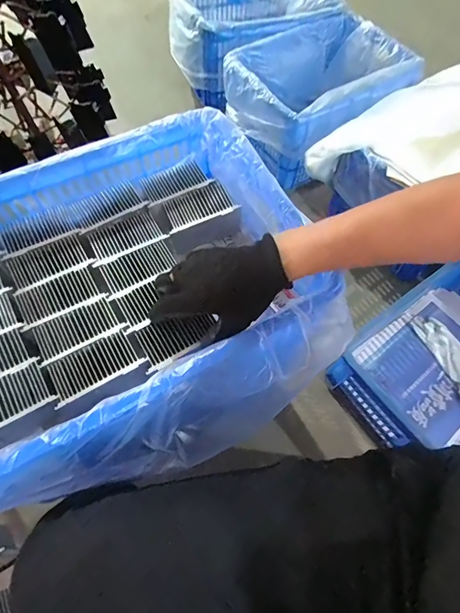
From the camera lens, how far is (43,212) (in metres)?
0.512

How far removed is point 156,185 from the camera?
556 mm

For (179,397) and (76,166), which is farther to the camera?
(76,166)

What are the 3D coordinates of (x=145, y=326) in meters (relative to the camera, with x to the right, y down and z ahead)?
(-0.101, 0.024, 0.437)

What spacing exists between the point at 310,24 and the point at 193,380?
1.301 m

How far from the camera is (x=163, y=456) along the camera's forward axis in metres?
0.401

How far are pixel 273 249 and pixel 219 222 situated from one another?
23.4cm

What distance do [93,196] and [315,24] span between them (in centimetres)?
109.1

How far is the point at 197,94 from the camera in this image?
1.333m

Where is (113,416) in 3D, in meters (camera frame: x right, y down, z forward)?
(-0.108, 0.102, 0.336)

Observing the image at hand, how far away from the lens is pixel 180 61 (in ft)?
4.003

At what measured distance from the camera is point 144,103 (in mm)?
1654

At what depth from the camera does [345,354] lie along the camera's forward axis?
737 millimetres

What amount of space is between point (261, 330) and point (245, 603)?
241 mm

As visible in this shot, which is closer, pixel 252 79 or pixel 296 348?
pixel 296 348

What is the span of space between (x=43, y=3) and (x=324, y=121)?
74.8cm

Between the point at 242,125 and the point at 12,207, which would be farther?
the point at 242,125

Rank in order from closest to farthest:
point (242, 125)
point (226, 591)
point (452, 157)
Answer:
point (226, 591) < point (452, 157) < point (242, 125)

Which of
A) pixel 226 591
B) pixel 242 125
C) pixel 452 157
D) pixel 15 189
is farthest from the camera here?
pixel 242 125

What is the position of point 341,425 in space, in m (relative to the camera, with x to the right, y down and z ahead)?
(0.257, 0.273, 0.834)

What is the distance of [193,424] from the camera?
0.393m

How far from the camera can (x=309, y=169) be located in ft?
3.220

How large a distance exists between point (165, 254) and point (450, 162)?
858 millimetres
